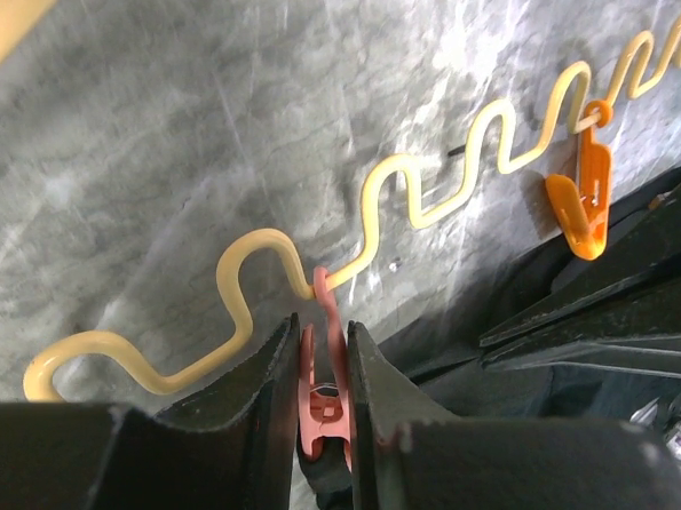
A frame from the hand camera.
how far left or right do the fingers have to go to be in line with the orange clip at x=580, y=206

11.6 centimeters to the right

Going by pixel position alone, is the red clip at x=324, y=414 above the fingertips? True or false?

false

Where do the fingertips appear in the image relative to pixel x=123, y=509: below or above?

above

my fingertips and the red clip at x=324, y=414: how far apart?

2.9 centimeters

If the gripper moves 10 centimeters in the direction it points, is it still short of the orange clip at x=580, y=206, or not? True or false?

false

